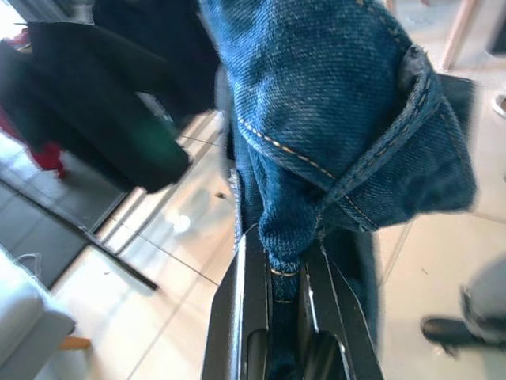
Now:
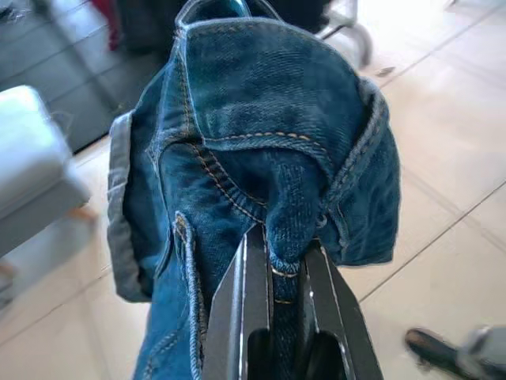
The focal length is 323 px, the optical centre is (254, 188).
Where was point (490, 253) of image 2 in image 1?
[456, 222]
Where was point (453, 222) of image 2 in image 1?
hidden
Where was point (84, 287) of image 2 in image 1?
out of view
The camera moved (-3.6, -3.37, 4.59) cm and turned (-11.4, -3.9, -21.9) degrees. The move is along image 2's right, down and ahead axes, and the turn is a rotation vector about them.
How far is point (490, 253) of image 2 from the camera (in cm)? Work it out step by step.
In image 1: (456, 222)
Lens distortion: small
With the camera's turn undone = (456, 222) rotated by (11.4, 3.9, 21.9) degrees = (466, 238)
Parallax in x = 466 - 490 = -24 px
Pixels from centre = 466 - 254 = 212 px
Depth = (focal length * move right - pixels from centre * move ahead) / parallax = (323 * (-3.6) - 212 * 4.59) / (-24) = (-1162.8 - 973.08) / (-24) = -2135.88 / (-24) = 89.0 cm
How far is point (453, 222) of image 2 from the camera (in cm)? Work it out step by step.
In image 1: hidden, so can't triangulate
Estimated depth ~ 94.3 cm
